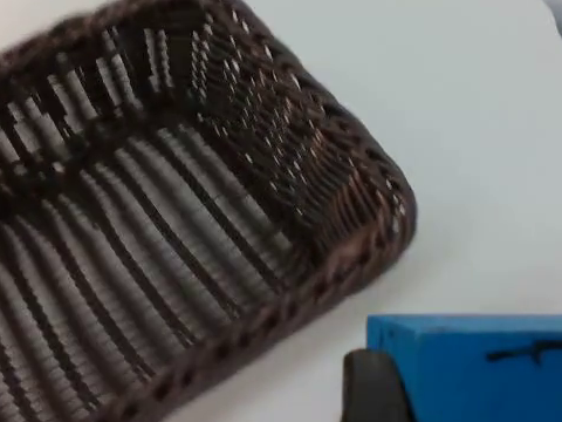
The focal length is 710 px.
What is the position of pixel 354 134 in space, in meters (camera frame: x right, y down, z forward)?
(0.042, -0.044, 0.412)

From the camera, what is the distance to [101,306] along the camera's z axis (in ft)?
1.618

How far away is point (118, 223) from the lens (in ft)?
1.735

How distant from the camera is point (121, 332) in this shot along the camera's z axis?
0.483 meters

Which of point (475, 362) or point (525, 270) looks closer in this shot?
point (475, 362)

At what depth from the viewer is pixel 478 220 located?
0.533m

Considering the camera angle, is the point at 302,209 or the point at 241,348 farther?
the point at 302,209

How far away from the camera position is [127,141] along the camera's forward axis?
0.566 m

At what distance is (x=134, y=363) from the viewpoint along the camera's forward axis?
47.0 centimetres

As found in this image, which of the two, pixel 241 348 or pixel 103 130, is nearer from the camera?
pixel 241 348

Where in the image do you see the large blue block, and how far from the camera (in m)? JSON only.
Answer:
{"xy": [520, 385], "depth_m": 0.096}

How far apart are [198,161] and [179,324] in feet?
0.448

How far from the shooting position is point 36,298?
0.499 m

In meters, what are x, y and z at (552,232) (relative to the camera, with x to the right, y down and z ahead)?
(0.197, 0.016, 0.526)

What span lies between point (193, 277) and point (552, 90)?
0.337 m

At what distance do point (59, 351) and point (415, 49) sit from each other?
0.386 meters

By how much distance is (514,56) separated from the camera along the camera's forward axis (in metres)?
0.623

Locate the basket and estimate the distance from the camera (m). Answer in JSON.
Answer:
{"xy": [170, 244], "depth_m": 0.517}

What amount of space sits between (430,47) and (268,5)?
6.05 inches
